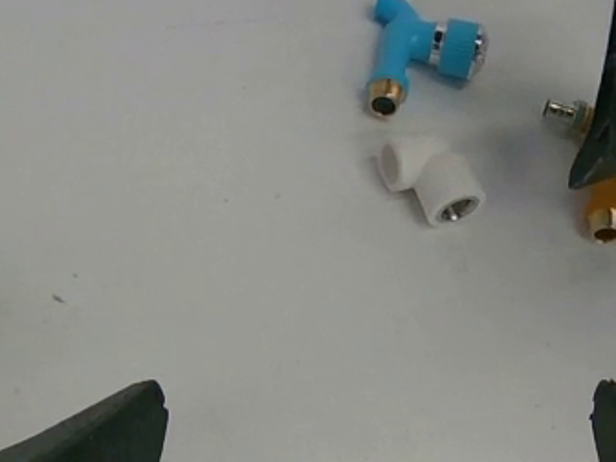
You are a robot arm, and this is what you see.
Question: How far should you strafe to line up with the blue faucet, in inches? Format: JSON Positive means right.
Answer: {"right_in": 1.8}

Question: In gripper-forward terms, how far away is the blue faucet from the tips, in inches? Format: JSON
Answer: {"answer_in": 14.3}

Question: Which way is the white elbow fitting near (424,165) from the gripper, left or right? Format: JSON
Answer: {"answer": "right"}

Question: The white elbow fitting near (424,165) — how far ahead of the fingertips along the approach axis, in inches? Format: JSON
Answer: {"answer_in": 10.2}

